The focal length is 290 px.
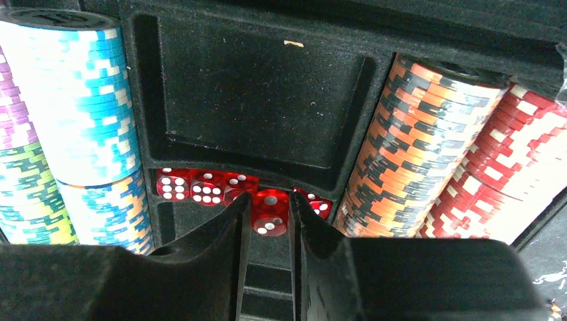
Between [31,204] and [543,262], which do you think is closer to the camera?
[31,204]

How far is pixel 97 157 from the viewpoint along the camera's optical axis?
0.124m

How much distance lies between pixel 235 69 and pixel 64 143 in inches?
3.07

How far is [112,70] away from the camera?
0.112m

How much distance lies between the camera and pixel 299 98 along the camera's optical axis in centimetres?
14.0

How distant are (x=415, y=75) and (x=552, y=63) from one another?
4.0 centimetres

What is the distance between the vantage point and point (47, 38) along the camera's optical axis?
9.4 cm

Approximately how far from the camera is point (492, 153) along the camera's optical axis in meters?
0.114

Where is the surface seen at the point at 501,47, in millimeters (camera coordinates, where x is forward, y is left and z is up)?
(90, -68, 37)

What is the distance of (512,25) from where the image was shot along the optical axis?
0.085 metres

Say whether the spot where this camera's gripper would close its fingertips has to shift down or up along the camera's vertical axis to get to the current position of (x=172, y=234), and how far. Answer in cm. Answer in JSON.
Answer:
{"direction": "down", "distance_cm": 3.2}

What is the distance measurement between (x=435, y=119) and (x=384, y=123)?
0.019 metres

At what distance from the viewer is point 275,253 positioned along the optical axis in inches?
8.21

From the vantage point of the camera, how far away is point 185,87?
14.1cm

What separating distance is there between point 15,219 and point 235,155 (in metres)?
0.117

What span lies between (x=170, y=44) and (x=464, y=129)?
125 millimetres

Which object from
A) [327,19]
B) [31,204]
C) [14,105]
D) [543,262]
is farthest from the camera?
[543,262]

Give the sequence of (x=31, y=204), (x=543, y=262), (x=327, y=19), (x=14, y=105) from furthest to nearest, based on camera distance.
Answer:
(x=543, y=262) > (x=31, y=204) > (x=14, y=105) > (x=327, y=19)

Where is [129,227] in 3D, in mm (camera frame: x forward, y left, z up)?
(155, 83, -34)

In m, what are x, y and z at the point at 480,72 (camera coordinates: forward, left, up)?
(0.093, -0.064, 0.030)

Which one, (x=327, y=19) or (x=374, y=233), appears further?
(x=374, y=233)

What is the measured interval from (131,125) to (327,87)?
0.092 m

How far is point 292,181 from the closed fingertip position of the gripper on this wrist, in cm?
1.5

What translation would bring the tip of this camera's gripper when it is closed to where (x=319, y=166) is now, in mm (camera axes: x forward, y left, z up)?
(12, -28, 16)

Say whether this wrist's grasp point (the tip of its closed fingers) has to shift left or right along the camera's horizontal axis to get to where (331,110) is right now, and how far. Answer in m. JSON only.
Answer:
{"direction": "right", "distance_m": 0.031}

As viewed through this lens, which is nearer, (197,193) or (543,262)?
(197,193)

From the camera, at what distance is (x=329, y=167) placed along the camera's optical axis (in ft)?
0.526
